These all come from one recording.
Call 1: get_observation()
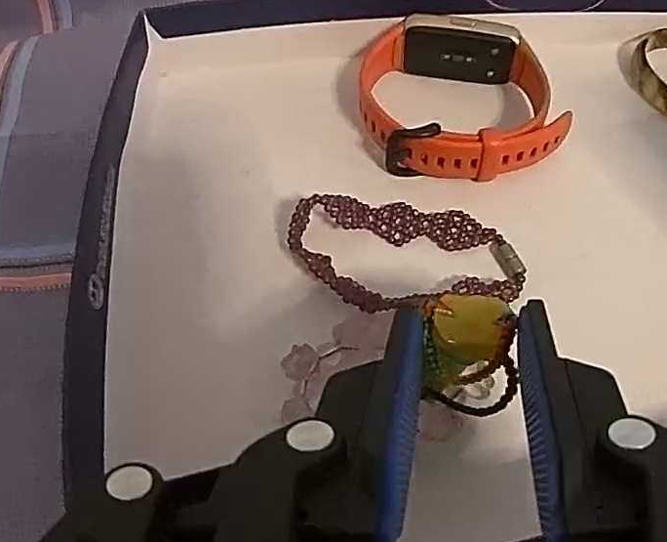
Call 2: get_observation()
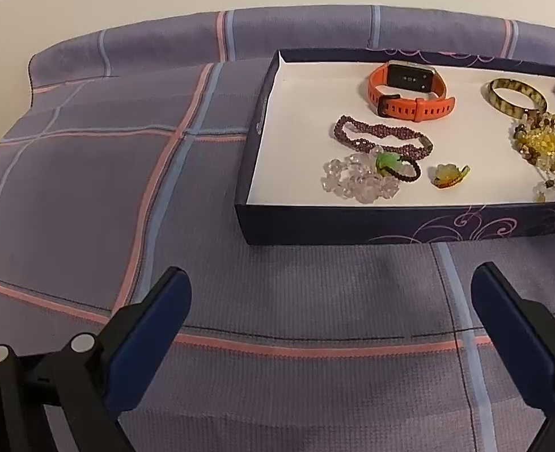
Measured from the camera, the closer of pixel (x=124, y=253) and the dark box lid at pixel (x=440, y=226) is the dark box lid at pixel (x=440, y=226).
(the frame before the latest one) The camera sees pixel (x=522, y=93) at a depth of 20.6 cm.
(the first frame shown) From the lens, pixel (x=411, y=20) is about 19.6 cm away.
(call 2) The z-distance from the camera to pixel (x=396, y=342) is 14.7 cm.
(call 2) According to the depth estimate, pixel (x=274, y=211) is 16.6 cm from the camera.
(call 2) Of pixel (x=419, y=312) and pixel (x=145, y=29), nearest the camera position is pixel (x=419, y=312).
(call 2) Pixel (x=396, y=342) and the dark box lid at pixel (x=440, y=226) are 6.3 cm apart.
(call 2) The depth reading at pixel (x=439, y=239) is 17.4 cm.
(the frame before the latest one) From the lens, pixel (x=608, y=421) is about 8.3 cm away.
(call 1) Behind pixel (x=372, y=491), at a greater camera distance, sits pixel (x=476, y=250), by 9.4 cm.
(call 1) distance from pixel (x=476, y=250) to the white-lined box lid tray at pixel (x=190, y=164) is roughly 9.6 cm
